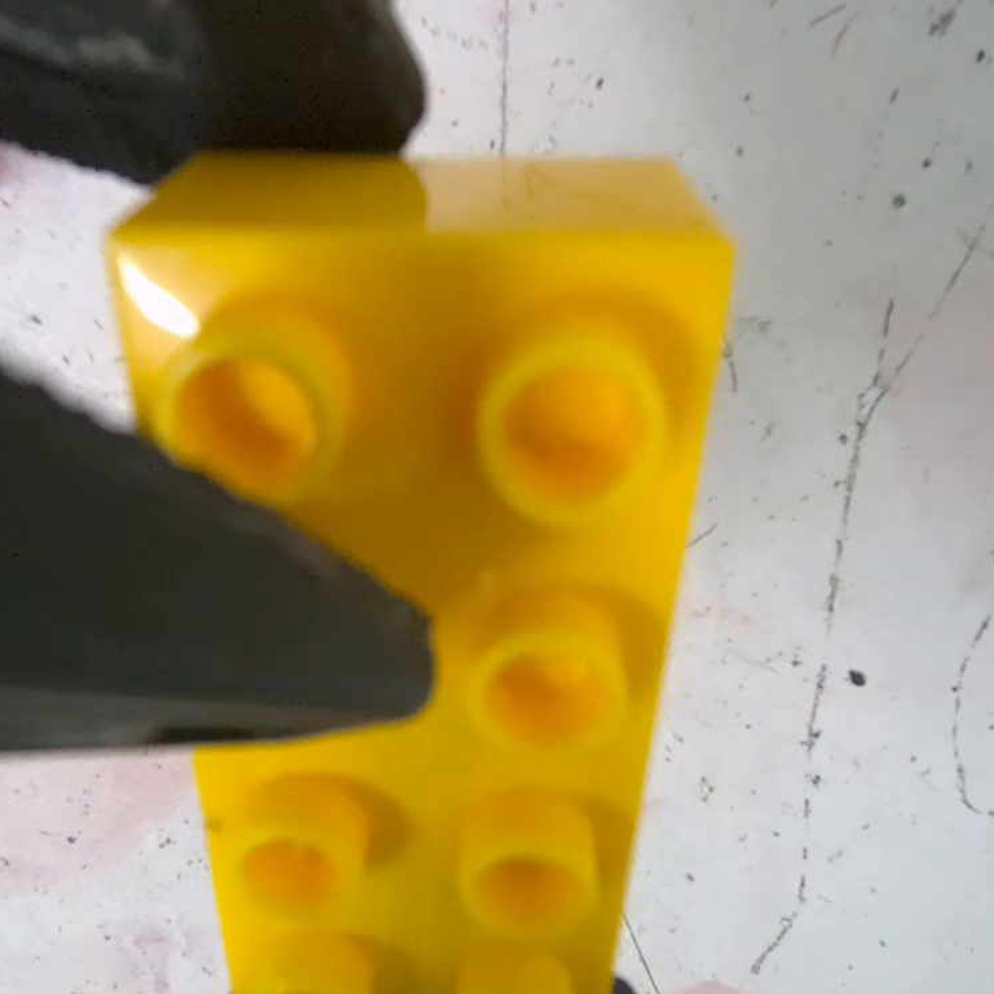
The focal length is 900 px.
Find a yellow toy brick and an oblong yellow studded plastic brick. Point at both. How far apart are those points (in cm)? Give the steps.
Yellow toy brick: at (422, 349), depth ≈ 4.8 cm
Oblong yellow studded plastic brick: at (529, 842), depth ≈ 6.2 cm
Offset across the image ≈ 3.0 cm
Depth offset = 6.2 - 4.8 = 1.4 cm
Total distance = √(offset across the image² + depth offset²) = √(3.0² + 1.4²) = 3.3 cm
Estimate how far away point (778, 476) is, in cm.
18.0
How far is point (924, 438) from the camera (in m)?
0.177
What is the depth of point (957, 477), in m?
0.179
